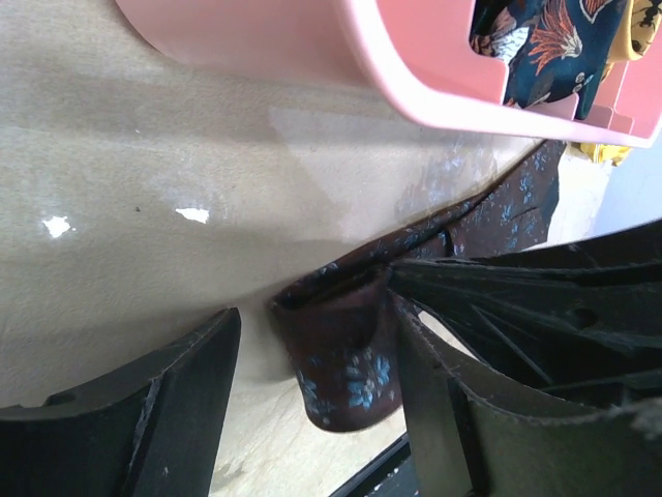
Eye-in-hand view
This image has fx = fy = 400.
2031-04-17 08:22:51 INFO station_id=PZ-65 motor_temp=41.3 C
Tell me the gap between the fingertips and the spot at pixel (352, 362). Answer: 25mm.
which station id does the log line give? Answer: PZ-65
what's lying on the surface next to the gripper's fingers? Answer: a dark piece of cloth with a blue floral pattern is lying next to the fingers.
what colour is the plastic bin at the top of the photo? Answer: the plastic bin is pink.
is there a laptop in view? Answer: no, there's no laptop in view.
